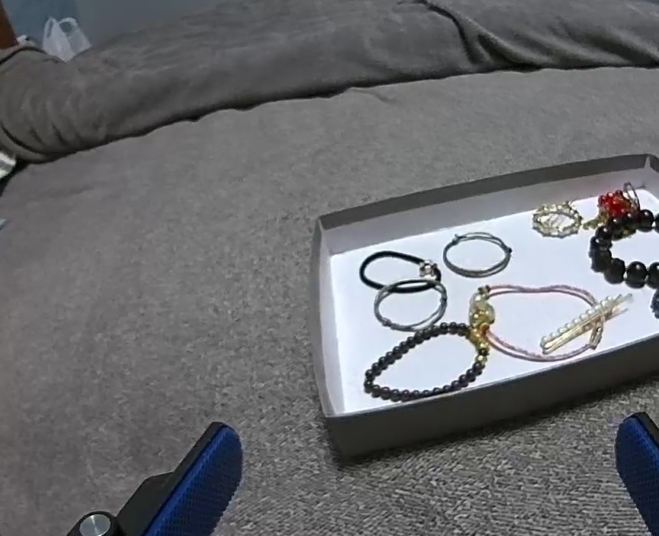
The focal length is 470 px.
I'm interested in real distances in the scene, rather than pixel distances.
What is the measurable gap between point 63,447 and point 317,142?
43.9 cm

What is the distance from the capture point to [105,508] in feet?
0.742

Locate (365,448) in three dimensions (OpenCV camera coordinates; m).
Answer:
(0.016, 0.089, 0.220)

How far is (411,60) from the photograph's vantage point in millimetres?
705

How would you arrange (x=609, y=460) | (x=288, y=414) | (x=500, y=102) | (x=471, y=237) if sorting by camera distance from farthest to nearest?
(x=500, y=102), (x=471, y=237), (x=288, y=414), (x=609, y=460)

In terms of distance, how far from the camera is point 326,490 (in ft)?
0.699

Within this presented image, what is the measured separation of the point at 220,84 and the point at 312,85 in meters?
0.163

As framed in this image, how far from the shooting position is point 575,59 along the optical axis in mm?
658

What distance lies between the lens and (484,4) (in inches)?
27.89

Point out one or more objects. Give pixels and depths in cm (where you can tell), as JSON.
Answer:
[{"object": "pearl hair clip", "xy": [583, 327], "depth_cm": 24.8}, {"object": "red bead charm", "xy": [615, 203], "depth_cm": 31.9}, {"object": "shallow grey tray", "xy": [553, 392], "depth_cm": 20.3}, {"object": "gold charm", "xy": [481, 313], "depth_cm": 27.5}, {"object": "small black bead bracelet", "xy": [423, 362]}, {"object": "large black bead bracelet", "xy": [644, 247]}]

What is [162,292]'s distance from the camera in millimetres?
383

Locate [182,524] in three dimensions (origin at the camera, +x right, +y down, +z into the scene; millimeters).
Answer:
(-32, 49, 81)

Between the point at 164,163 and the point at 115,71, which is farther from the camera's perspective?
the point at 115,71

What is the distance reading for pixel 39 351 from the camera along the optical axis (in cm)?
36.2

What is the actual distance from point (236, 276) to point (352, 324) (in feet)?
0.391

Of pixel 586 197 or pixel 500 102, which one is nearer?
pixel 586 197

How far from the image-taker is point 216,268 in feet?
1.290

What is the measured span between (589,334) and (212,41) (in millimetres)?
936
